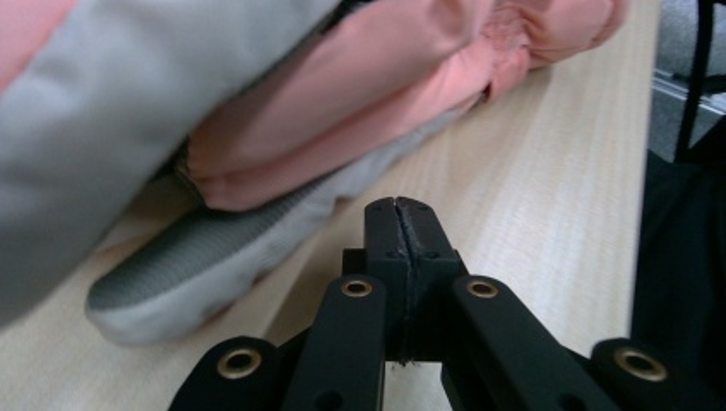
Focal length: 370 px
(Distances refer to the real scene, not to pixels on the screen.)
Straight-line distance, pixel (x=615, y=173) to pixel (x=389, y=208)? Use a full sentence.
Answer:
The actual distance between pixel (x=615, y=173) and pixel (x=389, y=208) is close to 114 millimetres.
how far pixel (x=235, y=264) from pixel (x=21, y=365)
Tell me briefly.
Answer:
The distance from pixel (x=235, y=264) to pixel (x=21, y=365) is 69 millimetres.
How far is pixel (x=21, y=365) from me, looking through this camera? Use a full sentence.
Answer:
From the viewpoint of this photo, pixel (x=21, y=365) is 105 millimetres away.
